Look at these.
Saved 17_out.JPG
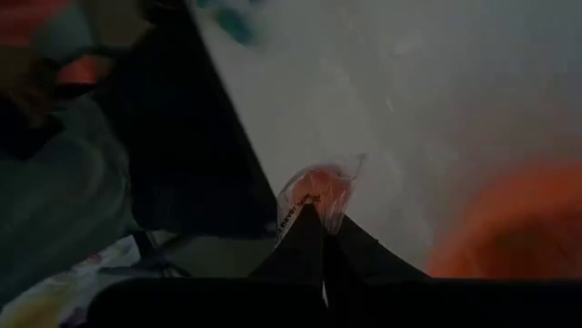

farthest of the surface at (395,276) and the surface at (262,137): surface at (262,137)
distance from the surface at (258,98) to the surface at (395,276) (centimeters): 27.6
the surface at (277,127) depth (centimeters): 30.8
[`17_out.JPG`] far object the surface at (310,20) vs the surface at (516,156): surface at (310,20)
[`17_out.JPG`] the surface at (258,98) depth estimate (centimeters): 31.2
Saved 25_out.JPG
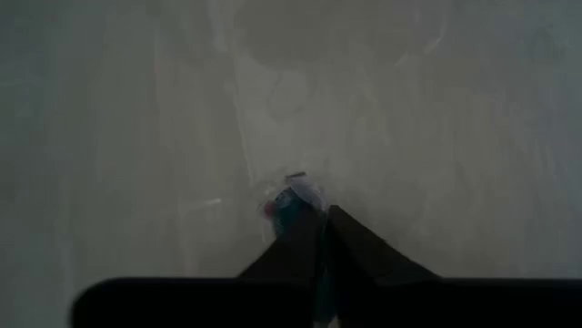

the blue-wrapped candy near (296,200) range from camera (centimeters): 11.6
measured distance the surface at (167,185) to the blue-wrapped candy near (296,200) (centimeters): 5.5
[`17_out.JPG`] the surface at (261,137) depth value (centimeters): 32.1
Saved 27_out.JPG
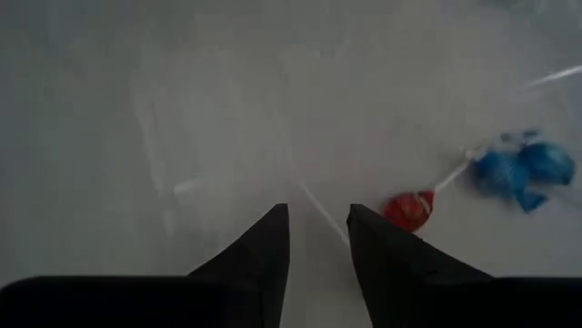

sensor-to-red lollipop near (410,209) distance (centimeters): 13.8
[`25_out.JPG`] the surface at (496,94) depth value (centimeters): 11.7
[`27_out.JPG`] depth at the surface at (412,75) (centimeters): 17.0
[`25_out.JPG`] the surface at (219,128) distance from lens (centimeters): 12.8
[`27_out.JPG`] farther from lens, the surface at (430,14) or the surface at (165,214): surface at (430,14)
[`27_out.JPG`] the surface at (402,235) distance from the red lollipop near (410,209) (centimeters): 6.5
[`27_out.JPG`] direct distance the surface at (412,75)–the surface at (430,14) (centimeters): 4.3
